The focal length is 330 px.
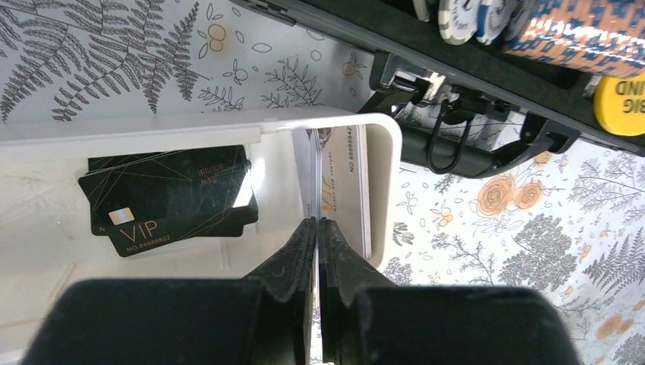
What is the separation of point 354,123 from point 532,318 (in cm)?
11.8

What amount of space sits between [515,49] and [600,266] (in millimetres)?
365

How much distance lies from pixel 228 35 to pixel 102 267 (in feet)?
0.508

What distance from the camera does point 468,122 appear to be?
21.6 centimetres

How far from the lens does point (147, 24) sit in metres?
0.161

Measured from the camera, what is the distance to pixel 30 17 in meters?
0.147

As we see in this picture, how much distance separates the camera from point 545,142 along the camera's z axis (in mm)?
220

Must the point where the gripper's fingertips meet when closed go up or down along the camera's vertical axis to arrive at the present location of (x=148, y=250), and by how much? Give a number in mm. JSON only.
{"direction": "down", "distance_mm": 21}

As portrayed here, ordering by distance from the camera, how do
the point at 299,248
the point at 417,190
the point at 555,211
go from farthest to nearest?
the point at 555,211 > the point at 417,190 > the point at 299,248

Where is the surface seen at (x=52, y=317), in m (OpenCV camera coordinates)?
(-0.026, 0.013, 0.031)

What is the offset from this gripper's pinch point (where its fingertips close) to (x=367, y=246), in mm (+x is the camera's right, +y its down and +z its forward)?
(27, 16, 37)

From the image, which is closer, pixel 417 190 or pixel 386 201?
pixel 386 201

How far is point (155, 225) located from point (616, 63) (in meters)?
0.263

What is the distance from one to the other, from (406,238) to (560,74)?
15.3cm

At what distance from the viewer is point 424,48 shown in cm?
15.6

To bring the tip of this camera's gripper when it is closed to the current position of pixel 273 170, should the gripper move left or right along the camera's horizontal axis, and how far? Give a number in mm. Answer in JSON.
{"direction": "left", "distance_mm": 30}

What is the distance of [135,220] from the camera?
187 mm

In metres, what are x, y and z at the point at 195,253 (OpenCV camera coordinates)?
(-0.083, 0.043, 0.209)

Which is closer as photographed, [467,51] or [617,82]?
[467,51]

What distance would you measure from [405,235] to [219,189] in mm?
154

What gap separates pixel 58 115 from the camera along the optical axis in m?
0.164

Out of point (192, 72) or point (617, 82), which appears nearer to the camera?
point (192, 72)

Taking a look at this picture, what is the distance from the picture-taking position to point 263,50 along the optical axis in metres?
0.182

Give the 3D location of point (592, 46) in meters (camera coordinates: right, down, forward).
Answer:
(0.131, -0.069, 0.158)

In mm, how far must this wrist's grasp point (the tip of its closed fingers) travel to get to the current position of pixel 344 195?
37

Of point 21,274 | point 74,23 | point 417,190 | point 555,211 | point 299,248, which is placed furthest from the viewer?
point 555,211

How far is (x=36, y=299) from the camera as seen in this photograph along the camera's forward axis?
177 millimetres
